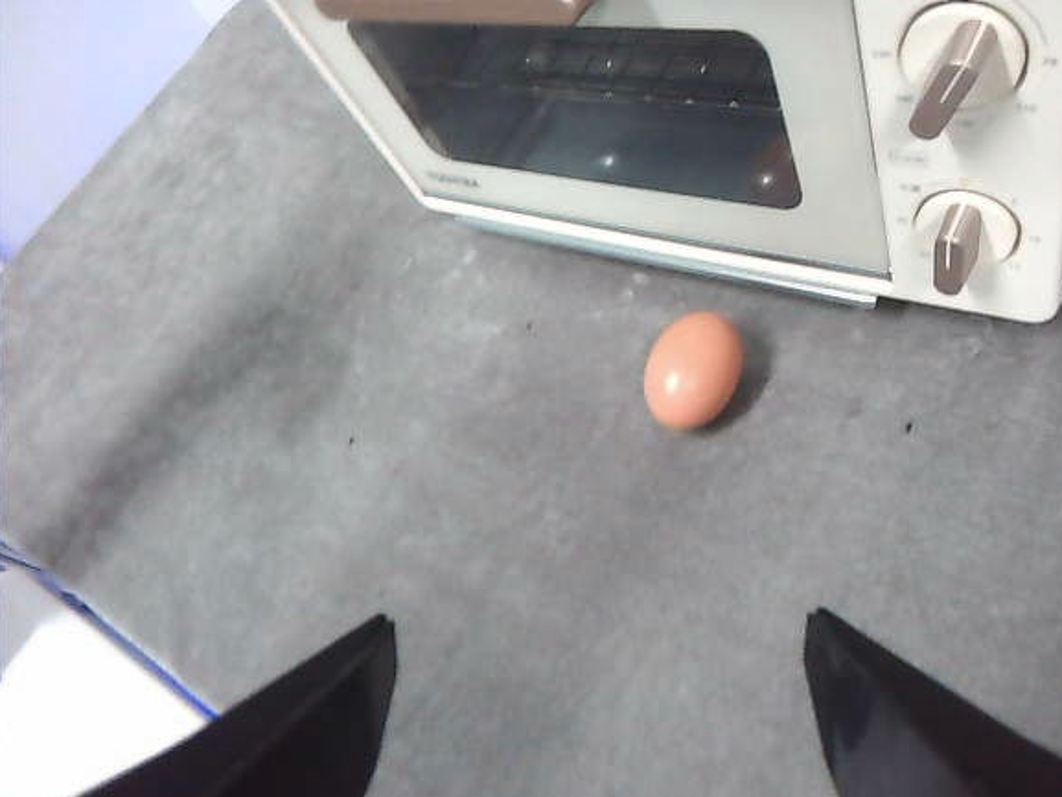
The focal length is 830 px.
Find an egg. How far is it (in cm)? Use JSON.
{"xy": [698, 354], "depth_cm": 37.7}
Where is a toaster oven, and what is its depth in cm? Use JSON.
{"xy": [856, 151], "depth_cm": 30.1}
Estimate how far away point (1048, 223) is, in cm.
28.4
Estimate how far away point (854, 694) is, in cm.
10.1
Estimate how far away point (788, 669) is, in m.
0.33
